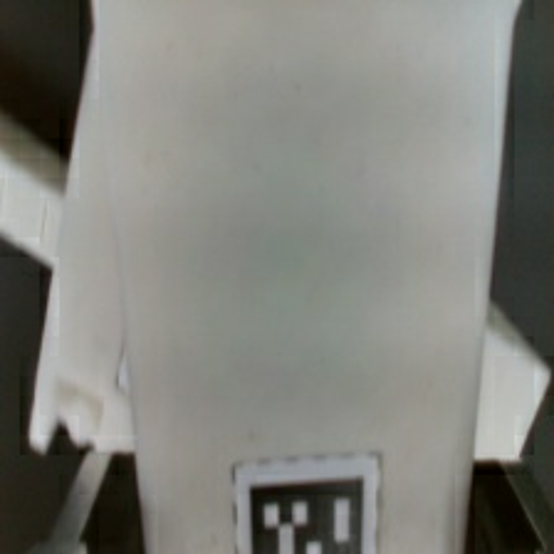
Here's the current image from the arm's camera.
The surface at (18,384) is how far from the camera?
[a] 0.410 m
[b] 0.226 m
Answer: b
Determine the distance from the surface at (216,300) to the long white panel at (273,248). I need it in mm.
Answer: 11 mm
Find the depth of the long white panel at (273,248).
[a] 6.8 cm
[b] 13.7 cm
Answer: a
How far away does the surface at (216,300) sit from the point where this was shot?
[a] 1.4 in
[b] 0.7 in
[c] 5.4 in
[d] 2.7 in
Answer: d
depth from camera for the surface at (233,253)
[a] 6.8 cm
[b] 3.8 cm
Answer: a
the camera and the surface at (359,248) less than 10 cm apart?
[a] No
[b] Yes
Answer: b
